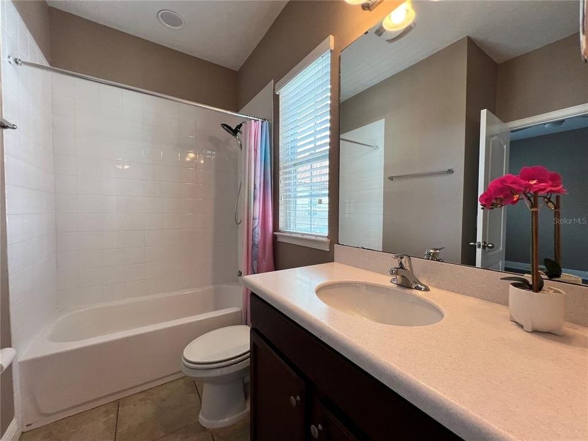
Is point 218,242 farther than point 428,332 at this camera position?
Yes

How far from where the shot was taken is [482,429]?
31 centimetres

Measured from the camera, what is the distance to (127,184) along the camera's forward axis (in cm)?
206

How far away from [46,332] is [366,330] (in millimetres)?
2072

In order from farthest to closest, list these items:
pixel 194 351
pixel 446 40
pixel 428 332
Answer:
pixel 194 351 → pixel 446 40 → pixel 428 332

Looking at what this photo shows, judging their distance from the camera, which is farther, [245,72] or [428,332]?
[245,72]

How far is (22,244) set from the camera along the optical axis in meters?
1.33

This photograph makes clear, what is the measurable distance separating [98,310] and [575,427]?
8.47 feet

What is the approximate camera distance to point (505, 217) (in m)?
0.74

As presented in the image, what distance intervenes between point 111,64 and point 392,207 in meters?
2.53

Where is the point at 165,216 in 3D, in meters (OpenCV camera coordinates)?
(-1.21, -0.04, 2.24)

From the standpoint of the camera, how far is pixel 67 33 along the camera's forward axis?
1833 mm

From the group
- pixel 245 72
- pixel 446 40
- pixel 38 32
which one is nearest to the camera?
pixel 446 40

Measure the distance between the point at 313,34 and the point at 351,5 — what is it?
293 millimetres

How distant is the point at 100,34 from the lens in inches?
76.5

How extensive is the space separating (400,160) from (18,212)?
6.65 ft

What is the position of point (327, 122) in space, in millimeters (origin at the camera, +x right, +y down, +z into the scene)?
(198, -583, 1402)

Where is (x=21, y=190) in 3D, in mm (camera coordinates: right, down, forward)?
(-1547, -172, 1340)

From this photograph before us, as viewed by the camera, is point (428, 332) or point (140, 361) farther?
point (140, 361)

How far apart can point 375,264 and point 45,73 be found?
2.57 metres

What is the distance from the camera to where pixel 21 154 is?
1.35 m

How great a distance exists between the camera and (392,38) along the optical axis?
107cm

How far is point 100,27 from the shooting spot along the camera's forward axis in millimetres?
1941
